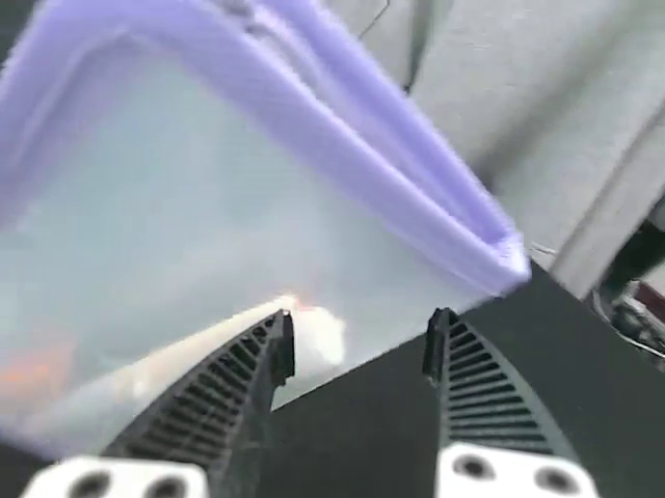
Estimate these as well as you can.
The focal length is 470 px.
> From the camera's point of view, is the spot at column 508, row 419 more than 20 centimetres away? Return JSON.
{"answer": false}
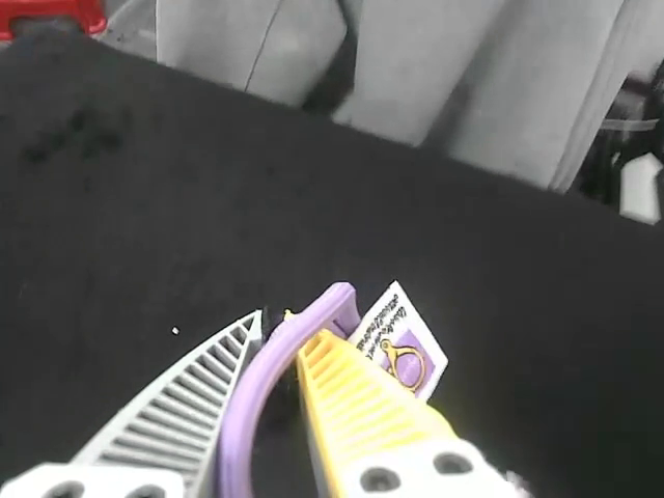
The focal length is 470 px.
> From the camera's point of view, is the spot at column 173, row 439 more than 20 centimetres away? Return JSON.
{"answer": false}
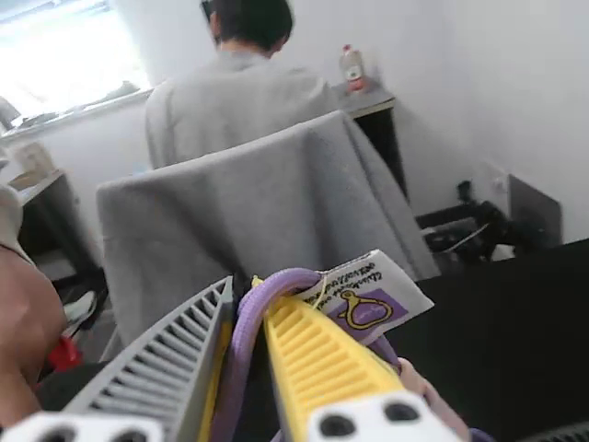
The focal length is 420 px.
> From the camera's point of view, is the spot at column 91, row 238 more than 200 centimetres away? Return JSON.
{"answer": true}
